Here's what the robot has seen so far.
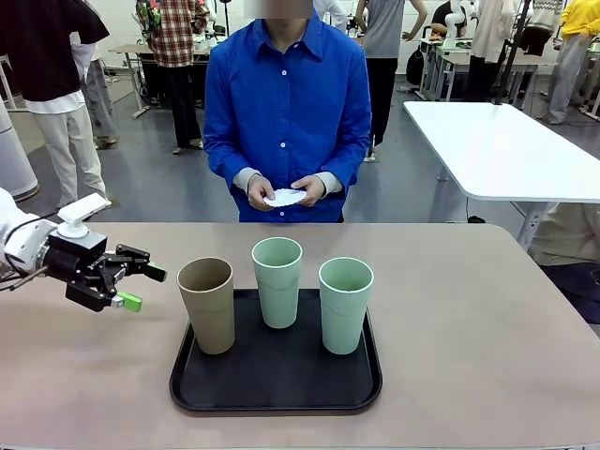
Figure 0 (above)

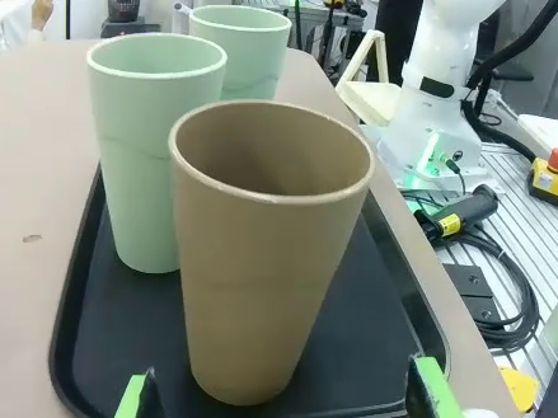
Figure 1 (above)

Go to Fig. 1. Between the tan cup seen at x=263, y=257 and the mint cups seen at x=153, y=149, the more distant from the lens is the mint cups.
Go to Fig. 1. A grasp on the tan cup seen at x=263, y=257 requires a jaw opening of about 2.9 in.
